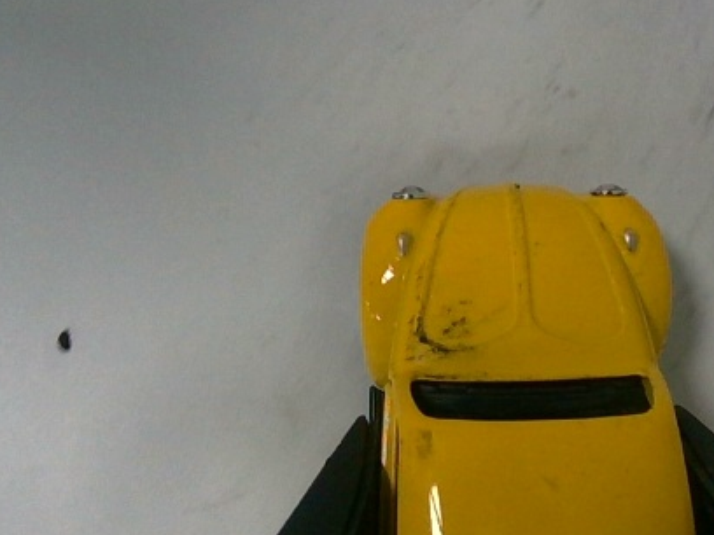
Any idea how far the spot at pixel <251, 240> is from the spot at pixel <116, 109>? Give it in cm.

3.7 cm.

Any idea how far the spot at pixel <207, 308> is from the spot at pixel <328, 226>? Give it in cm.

2.5 cm.

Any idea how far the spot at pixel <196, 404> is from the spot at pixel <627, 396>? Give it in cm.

7.0 cm.

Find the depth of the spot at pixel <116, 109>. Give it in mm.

136 mm.

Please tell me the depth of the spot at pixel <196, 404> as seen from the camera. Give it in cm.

11.9 cm.

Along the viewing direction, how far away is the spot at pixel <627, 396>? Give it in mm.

83 mm.

